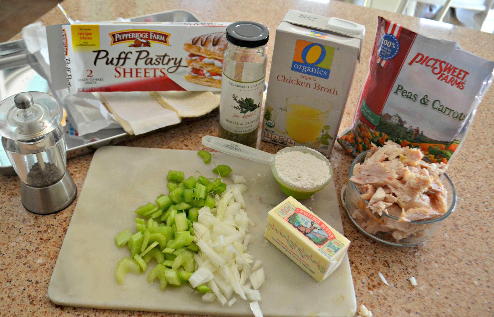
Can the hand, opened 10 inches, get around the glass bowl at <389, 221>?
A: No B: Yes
B

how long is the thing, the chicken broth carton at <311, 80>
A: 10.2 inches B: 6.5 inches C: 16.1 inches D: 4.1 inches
B

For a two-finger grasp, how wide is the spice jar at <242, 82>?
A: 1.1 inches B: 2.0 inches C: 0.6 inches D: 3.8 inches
B

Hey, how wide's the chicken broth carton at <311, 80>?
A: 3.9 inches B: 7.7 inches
A

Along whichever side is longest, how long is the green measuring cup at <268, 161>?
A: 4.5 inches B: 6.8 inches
B

